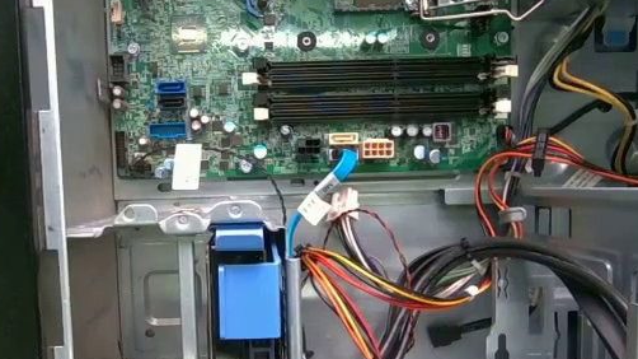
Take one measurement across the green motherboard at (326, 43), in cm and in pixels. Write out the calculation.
Physical size ≈ 24.3 cm
Endpoints: (108, 43), (510, 43)
Apparent size = 510 − 108 = 402 px
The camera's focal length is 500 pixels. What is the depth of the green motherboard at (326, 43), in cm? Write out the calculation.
Distance = focal length × physical size ÷ apparent size = 500 × 24.3 ÷ 402 = 30.2 cm
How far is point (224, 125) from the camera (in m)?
0.302
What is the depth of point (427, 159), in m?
0.307
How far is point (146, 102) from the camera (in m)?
0.303
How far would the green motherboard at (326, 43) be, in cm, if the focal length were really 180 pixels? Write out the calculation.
Distance = focal length × physical size ÷ apparent size = 180 × 24.3 ÷ 402 = 10.9 cm
